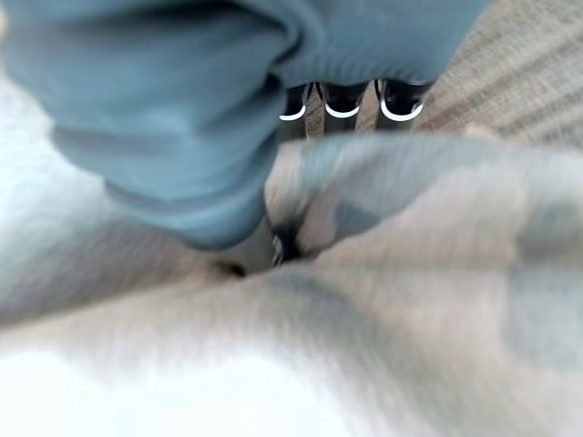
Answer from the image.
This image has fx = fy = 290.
How far from the surface at 382,49 is the surface at 565,272?
6.1 cm
What's the camera depth reading for the surface at 515,241?
7.4 cm
Let me know the depth of the surface at 382,49.
5.1 cm
The surface at 492,271 from the surface at 128,318, distance?
8.2 cm
What is the distance between the camera and the surface at 310,391?
5.0 cm
Distance of the surface at 201,303 from the lens?
6.3 cm
Distance of the surface at 128,318 from the lens?
6.2 cm
